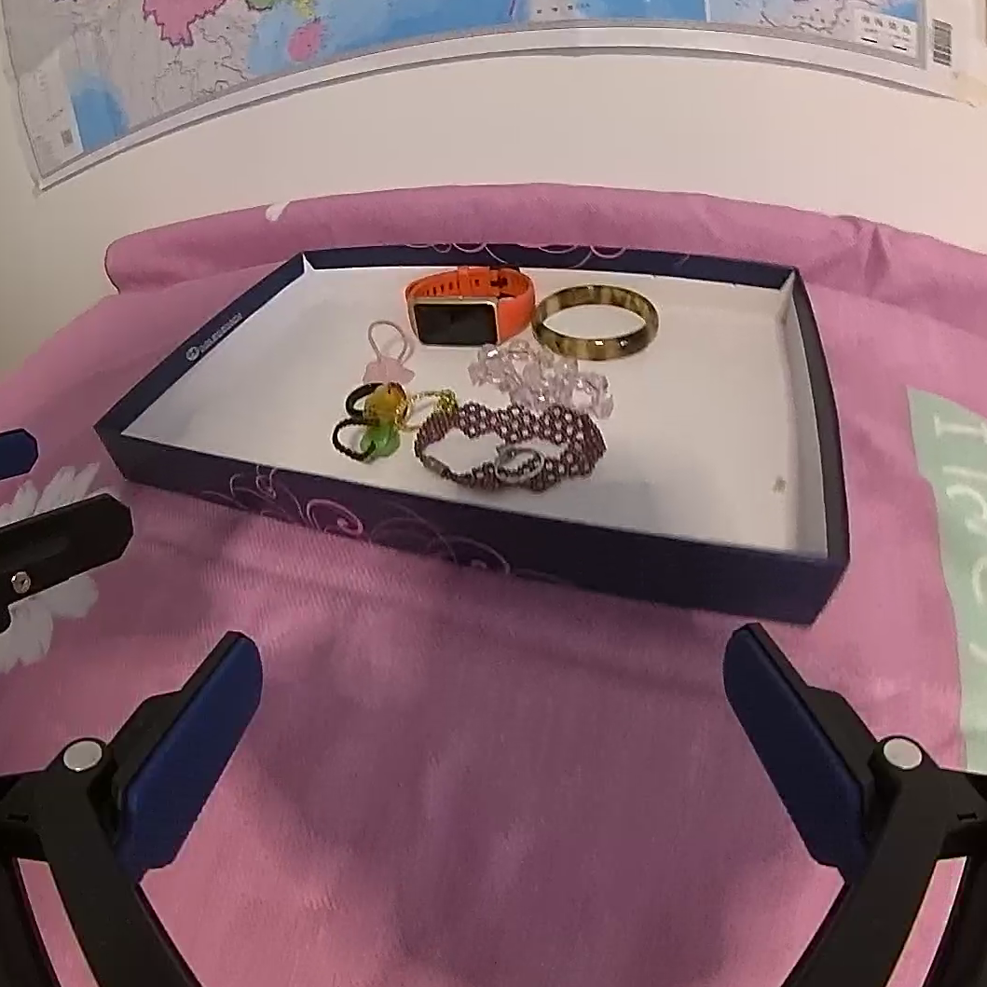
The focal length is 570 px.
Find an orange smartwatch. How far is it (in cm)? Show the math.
Location: (464, 304)
Endpoints: (407, 307), (535, 307)
Size in pixels = 535 - 407 = 128 px
Physical size ≈ 6.2 cm
Distance = focal length · physical size / size in pixels = 570 · 6.2 / 128 = 27.6 cm
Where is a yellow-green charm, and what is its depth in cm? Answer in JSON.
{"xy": [385, 425], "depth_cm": 22.5}
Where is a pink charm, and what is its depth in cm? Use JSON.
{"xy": [390, 364], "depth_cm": 26.3}
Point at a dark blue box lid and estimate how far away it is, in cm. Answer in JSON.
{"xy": [487, 546], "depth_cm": 16.6}
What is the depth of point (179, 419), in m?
0.260
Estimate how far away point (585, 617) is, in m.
0.160
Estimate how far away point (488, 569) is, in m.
0.175
